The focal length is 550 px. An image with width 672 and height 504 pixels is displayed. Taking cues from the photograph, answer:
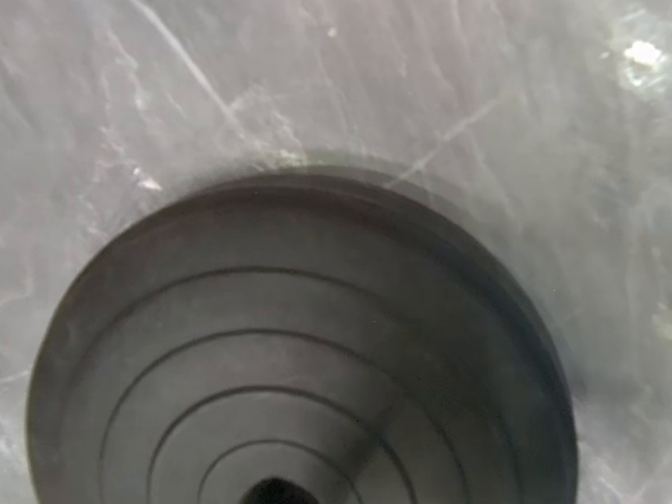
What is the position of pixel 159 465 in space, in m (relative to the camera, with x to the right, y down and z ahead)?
(-0.031, 0.037, 0.118)

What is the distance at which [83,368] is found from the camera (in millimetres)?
119

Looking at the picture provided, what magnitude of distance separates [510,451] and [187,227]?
0.230 ft

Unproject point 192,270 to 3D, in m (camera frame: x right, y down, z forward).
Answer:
(-0.023, 0.003, 0.109)

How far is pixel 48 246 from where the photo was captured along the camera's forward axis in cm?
13.7

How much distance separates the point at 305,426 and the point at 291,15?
0.230 ft

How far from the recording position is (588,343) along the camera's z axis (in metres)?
0.107

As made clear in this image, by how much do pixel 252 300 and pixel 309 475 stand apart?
33mm

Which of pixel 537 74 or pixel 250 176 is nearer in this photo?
pixel 537 74

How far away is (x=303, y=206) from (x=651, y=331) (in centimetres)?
7.3

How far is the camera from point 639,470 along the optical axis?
0.111 meters

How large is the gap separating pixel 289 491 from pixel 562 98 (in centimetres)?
8.7

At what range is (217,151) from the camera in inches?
4.71

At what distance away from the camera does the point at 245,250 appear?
0.106m

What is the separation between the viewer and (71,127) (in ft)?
0.418

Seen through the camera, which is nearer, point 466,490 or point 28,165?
point 466,490

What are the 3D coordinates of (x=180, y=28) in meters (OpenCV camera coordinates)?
(-0.027, -0.039, 0.115)

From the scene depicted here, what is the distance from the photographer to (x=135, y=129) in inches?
4.86

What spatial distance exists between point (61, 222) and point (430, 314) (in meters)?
0.080

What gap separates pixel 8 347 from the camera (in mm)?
147
